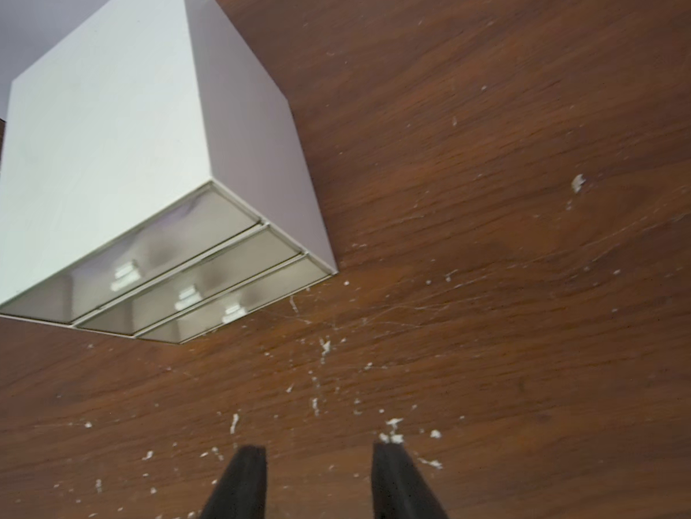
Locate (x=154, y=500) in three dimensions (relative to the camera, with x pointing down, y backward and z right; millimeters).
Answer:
(176, -293, -150)

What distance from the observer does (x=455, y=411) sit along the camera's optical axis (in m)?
0.24

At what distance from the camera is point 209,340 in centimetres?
31.8

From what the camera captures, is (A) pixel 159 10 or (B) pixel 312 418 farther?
(B) pixel 312 418

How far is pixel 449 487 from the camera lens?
232mm

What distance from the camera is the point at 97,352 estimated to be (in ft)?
1.20

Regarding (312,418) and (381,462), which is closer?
(381,462)

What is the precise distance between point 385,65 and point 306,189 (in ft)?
0.41

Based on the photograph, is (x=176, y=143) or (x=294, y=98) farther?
(x=294, y=98)

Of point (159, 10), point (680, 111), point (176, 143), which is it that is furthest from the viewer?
point (680, 111)

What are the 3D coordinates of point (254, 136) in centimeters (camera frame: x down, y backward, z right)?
(-7.3, -24.1, -5.8)

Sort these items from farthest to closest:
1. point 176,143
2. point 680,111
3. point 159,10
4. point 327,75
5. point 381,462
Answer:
point 327,75 → point 680,111 → point 159,10 → point 176,143 → point 381,462

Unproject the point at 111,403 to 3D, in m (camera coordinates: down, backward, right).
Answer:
(0.124, -0.338, -0.217)

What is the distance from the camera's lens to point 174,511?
0.936 feet

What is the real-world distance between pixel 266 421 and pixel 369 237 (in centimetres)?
14.7

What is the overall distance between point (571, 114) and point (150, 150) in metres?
0.26

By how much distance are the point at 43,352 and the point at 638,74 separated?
57.1 cm

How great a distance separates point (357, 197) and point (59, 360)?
1.156 ft

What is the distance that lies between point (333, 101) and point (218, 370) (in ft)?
0.79

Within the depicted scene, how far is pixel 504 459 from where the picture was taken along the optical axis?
22.7 centimetres

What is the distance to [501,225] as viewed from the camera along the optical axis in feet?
0.87

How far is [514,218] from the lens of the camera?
0.26 metres

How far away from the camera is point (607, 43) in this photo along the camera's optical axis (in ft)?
0.90
